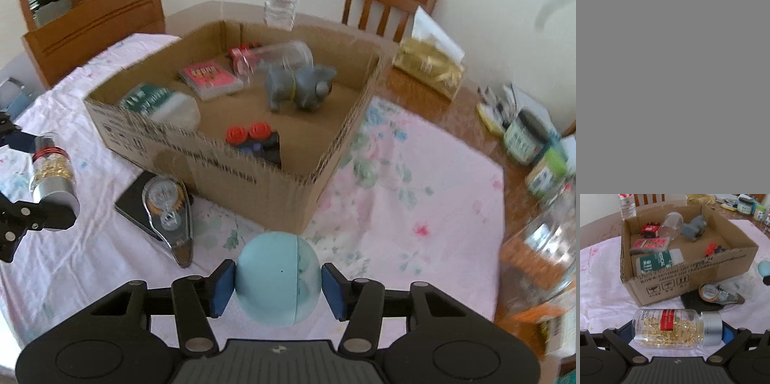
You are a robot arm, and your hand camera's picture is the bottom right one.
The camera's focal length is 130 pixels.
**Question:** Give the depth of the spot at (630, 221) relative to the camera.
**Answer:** 312 millimetres.

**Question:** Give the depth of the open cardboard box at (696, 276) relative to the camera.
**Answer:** 208 millimetres.

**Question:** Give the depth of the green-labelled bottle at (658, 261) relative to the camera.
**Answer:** 214 millimetres.

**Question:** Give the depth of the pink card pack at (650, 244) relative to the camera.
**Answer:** 288 millimetres.

